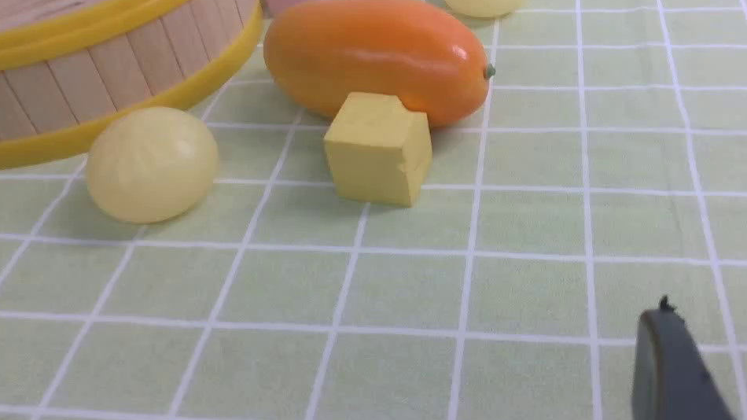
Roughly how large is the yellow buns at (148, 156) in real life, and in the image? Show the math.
True size: about 4.9 cm
Opposite edges: (132, 111), (171, 219)
Size in pixels = sqrt((171 - 132)^2 + (219 - 111)^2) = 115 px
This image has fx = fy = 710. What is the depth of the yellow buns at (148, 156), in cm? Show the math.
Depth = focal length * true size / size in pixels = 710 * 4.9 / 115 = 30.3 cm
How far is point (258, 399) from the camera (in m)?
0.25
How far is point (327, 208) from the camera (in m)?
0.32
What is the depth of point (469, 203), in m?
0.31
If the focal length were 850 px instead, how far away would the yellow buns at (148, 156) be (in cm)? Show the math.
Depth = focal length * true size / size in pixels = 850 * 4.9 / 115 = 36.2 cm
